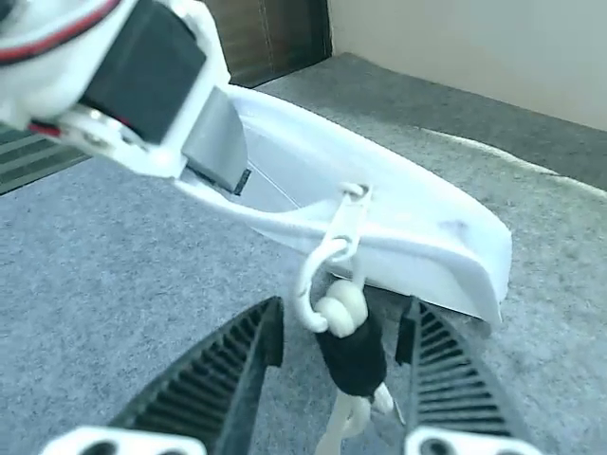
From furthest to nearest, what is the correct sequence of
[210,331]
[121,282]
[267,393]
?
1. [121,282]
2. [210,331]
3. [267,393]

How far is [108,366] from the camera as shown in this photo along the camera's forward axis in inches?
11.08

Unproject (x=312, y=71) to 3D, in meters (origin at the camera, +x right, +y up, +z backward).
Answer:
(-0.003, 0.225, -0.617)

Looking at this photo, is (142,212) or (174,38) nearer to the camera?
(174,38)

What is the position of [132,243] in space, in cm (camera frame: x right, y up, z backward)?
(-15.9, -1.3, -37.5)

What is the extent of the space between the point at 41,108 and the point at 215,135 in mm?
50

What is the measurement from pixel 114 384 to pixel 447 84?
490 mm

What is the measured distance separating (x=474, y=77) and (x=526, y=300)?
1.104 feet

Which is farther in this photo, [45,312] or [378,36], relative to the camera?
[378,36]

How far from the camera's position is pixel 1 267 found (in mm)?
376

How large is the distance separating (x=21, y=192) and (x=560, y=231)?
1.740ft

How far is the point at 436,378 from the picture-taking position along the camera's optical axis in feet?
0.294

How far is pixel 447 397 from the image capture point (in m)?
0.084

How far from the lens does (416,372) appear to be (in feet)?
0.303

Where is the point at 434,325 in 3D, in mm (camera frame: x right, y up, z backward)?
(31, -25, -111)

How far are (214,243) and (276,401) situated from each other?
0.154 m

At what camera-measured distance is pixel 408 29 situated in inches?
22.43

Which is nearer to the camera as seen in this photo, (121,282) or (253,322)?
(253,322)

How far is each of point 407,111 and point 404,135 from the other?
0.166ft

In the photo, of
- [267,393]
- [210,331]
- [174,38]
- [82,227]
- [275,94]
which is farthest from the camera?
[275,94]

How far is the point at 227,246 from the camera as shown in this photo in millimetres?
352

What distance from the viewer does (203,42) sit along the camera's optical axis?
12.5cm

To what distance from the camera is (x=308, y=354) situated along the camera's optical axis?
26.6cm
